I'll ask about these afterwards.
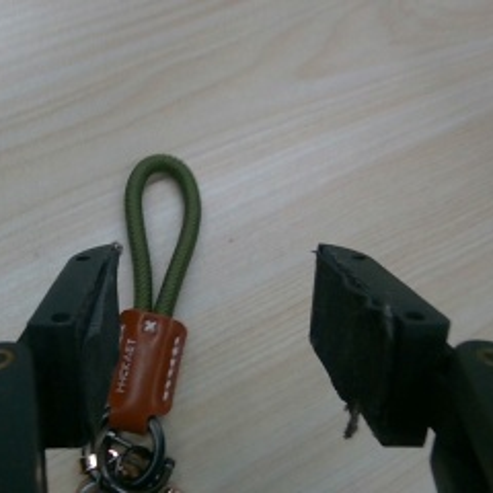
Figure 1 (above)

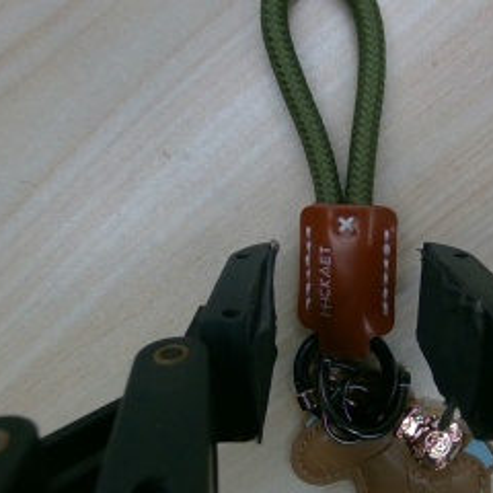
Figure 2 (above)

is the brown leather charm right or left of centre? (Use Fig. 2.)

right

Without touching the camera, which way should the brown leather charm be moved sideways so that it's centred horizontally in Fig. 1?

right

